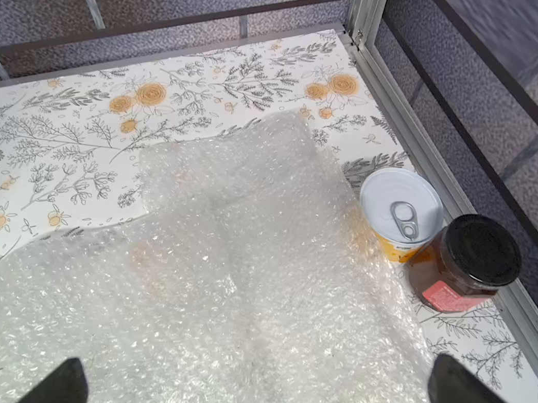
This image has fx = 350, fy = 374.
The way the white-topped can near (398, 198) must go, vertically in the frame, to land at the bubble wrap near (226, 310) is down.
The bubble wrap near (226, 310), compared to the white-topped can near (398, 198), appears on the left side in the image.
